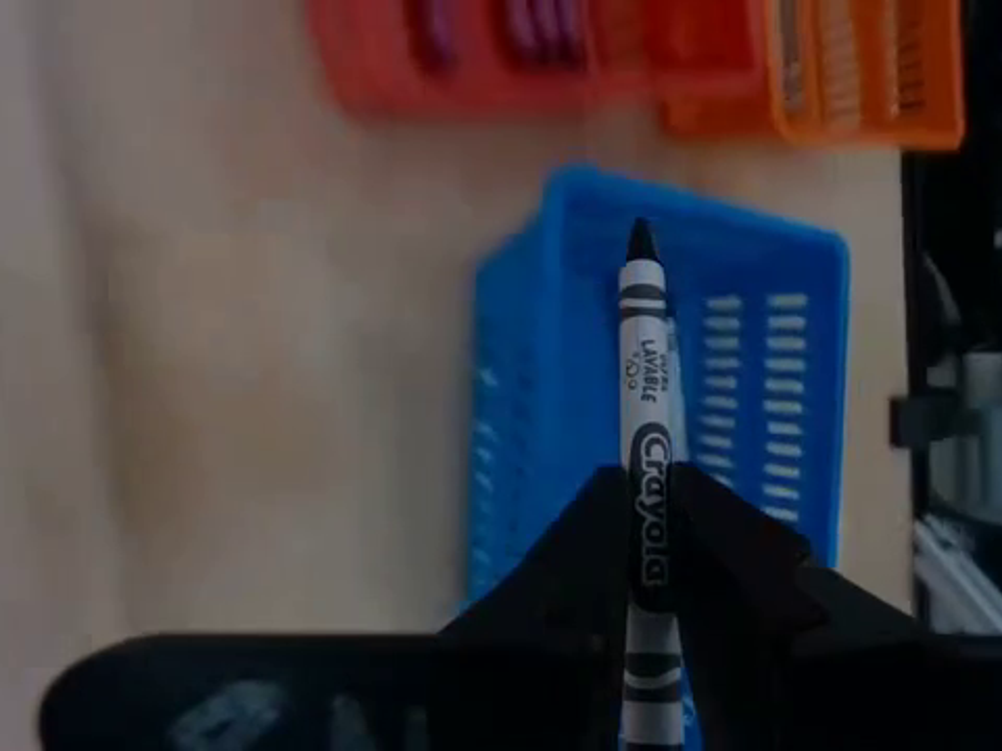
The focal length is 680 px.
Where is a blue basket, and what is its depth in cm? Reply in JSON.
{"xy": [756, 268], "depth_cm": 22.6}
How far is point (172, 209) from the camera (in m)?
0.16
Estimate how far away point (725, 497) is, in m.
0.09
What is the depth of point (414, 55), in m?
0.19
